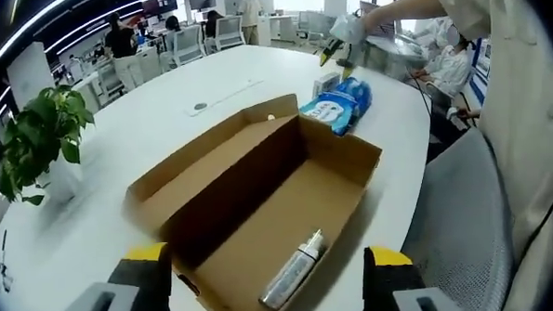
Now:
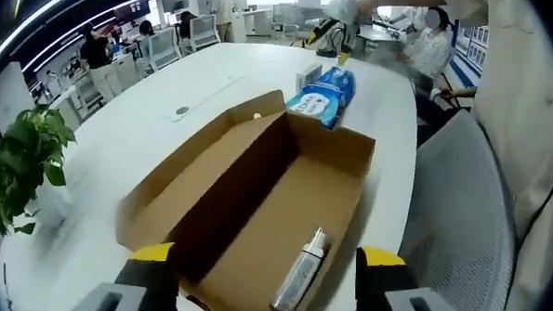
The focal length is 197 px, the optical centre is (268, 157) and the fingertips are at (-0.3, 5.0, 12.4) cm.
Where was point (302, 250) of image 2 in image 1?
[298, 249]
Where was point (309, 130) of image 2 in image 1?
[320, 136]
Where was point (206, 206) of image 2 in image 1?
[207, 200]
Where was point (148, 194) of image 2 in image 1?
[155, 183]
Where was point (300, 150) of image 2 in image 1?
[309, 155]
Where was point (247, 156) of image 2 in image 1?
[254, 155]
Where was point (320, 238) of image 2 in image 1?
[317, 239]
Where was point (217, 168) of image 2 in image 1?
[223, 165]
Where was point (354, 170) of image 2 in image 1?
[358, 178]
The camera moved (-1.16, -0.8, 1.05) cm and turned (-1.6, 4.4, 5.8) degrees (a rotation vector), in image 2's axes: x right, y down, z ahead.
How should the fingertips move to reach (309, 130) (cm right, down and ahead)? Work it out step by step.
In image 1: (320, 136)
Lens distortion: small
Without the rotation = (320, 136) rotated by (1.6, -4.4, -5.8) degrees = (302, 126)
Disparity in x = 302 - 309 = -7 px, too small to triangulate
Depth by eye ≈ 31.4 cm
Right of the camera ≈ 6.8 cm
Down from the camera ≈ -4.5 cm
Offset = (right, down, depth) - fingertips = (6.8, -4.5, 31.4) - (-0.3, 5.0, 12.4) = (7.1, -9.5, 19.0) cm
Between the fingers? no
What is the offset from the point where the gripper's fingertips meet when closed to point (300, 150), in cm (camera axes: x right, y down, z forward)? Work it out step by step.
In image 1: (309, 155)
Lens distortion: small
Without the rotation = (309, 155) rotated by (1.6, -4.4, -5.8) degrees = (293, 146)
Disparity in x = 293 - 300 = -7 px, too small to triangulate
Depth by eye ≈ 35.8 cm
Right of the camera = (x - centre x) · depth / focal length = (300 - 268) · 35.8 / 197 = 5.8 cm
Down from the camera = (y - centre y) · depth / focal length = (150 - 157) · 35.8 / 197 = -1.3 cm
Offset = (right, down, depth) - fingertips = (5.8, -1.3, 35.8) - (-0.3, 5.0, 12.4) = (6.1, -6.3, 23.4) cm
Between the fingers? no
